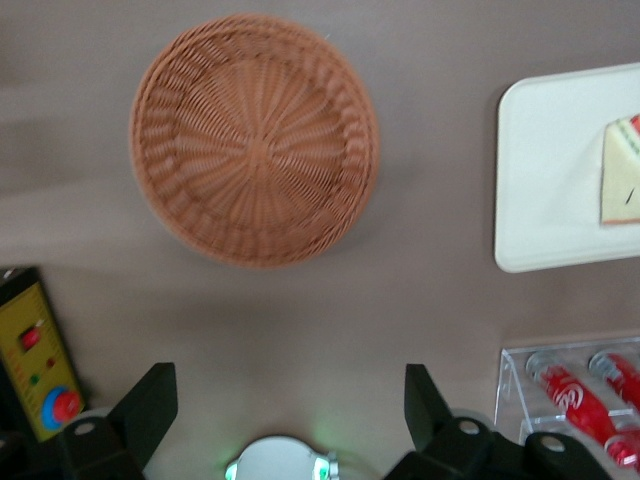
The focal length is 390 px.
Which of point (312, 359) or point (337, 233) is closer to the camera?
point (337, 233)

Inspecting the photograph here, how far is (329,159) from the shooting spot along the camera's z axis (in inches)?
19.80

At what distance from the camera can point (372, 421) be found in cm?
68.4

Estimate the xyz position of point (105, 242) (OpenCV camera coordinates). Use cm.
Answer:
(-31.1, -0.4, 55.2)

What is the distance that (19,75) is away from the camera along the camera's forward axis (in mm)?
472

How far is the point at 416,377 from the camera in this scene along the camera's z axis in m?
0.13

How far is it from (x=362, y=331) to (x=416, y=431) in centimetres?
49.5

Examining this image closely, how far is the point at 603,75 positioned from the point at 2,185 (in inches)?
31.40

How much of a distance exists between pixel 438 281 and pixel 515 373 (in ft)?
0.74

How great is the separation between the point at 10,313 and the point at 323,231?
1.404 ft

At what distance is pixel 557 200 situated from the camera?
545 millimetres

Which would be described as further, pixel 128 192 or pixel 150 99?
pixel 128 192

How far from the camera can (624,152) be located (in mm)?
491

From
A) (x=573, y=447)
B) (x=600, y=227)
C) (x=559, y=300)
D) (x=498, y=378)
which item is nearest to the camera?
(x=573, y=447)

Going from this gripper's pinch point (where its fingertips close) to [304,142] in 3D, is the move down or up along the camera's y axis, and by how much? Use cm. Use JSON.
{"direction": "up", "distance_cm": 18.3}

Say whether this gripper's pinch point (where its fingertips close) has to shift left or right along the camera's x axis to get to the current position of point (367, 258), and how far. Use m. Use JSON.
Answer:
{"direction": "right", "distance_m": 0.078}

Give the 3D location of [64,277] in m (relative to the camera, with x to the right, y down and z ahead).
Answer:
(-0.382, 0.048, 0.569)

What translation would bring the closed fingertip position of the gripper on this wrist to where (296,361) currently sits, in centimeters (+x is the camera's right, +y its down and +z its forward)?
(-3.1, 13.8, 47.1)

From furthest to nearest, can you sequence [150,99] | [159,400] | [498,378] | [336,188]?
1. [498,378]
2. [336,188]
3. [150,99]
4. [159,400]

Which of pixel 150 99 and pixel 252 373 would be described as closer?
pixel 150 99

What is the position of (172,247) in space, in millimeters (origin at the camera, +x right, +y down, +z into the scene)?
(-216, 3, 556)

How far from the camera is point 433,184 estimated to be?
53.4 centimetres

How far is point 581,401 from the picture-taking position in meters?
0.54

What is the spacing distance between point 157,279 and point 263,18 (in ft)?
1.25

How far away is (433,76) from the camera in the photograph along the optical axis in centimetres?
48.4

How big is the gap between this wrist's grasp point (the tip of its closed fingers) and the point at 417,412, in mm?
57

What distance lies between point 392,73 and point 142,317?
50.3 centimetres
